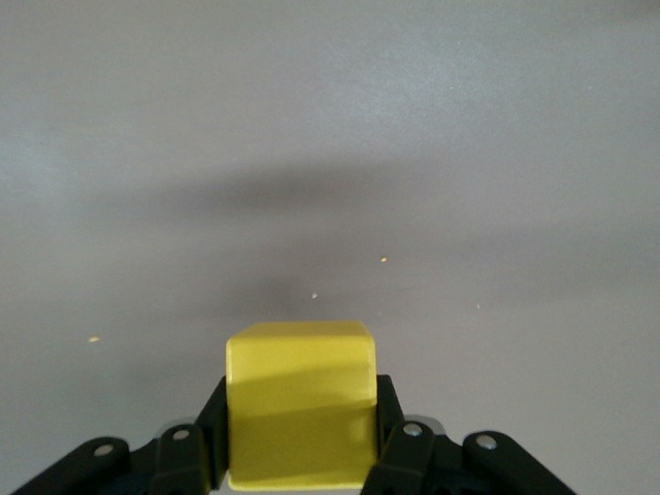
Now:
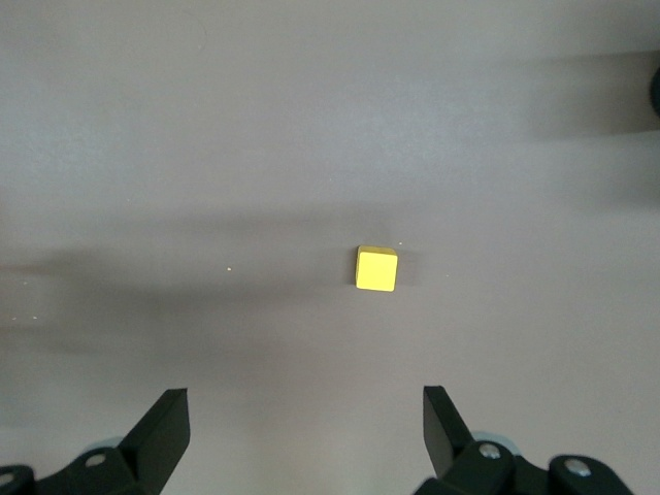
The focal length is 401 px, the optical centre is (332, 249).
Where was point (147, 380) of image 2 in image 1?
out of view
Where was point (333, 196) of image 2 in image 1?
[242, 190]
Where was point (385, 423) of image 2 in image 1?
out of view
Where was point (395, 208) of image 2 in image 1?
[360, 197]
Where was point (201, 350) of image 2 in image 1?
hidden
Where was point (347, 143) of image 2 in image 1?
[247, 85]
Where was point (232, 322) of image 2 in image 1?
[122, 418]
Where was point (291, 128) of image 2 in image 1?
[137, 71]
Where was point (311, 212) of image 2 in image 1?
[209, 225]
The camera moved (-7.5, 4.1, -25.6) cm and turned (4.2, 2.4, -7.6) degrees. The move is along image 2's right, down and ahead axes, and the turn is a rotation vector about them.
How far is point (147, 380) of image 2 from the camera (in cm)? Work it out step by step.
Match in image 1: out of view, so can't triangulate
Depth ~ 61.6 cm
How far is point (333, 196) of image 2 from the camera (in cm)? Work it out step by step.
Match in image 1: (242, 190)
Lens distortion: small
Corrected for the turn = (242, 190) rotated by (-4.2, -2.4, 7.6) degrees = (232, 207)
Disparity in x = 232 - 333 = -101 px
Pixels from centre = 232 - 332 = -100 px
Depth = (focal length * move right - pixels from centre * move ahead) / disparity = (401 * (-7.5) - (-100) * (-25.6)) / (-101) = (-3007.5 - 2560) / (-101) = -5567.5 / (-101) = 55.1 cm
